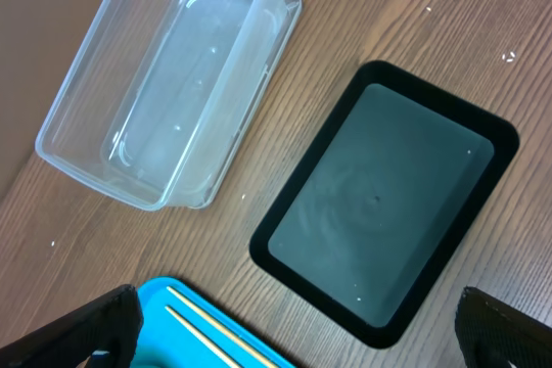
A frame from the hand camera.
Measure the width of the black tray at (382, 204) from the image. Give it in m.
Around 0.201 metres, I'd say.
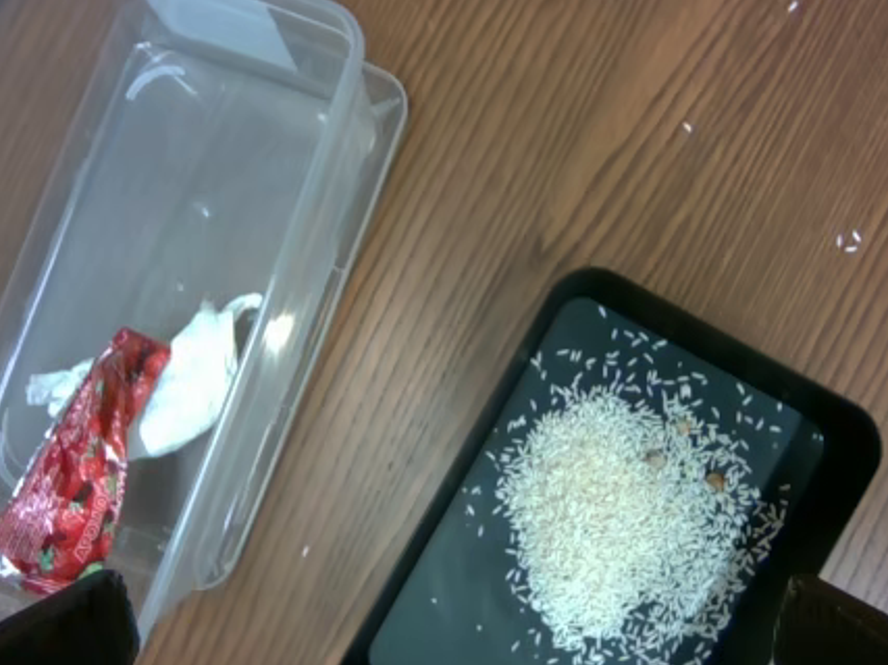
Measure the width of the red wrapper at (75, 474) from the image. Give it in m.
Around 0.045 metres, I'd say.
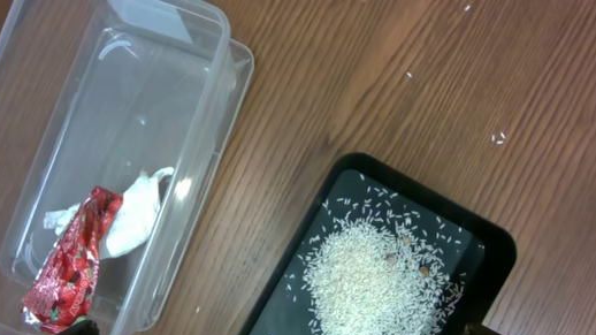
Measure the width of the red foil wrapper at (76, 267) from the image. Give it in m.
Around 0.044 metres, I'd say.
